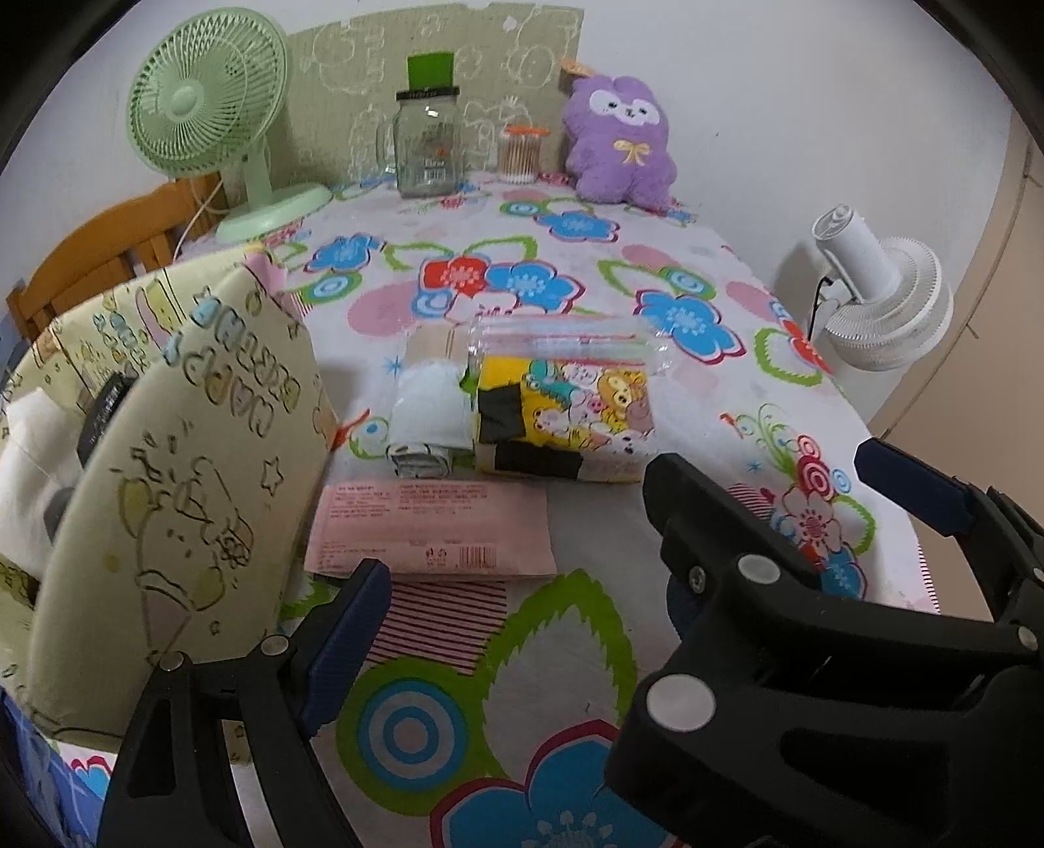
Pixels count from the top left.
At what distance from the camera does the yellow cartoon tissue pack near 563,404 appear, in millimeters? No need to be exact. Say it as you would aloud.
One hundred sixty-two millimetres.

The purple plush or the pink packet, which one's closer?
The pink packet.

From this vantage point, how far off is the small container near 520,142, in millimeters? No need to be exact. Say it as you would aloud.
Three hundred eighty-three millimetres.

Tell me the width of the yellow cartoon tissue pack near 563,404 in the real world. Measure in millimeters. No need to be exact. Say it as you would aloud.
Seventy-four millimetres.

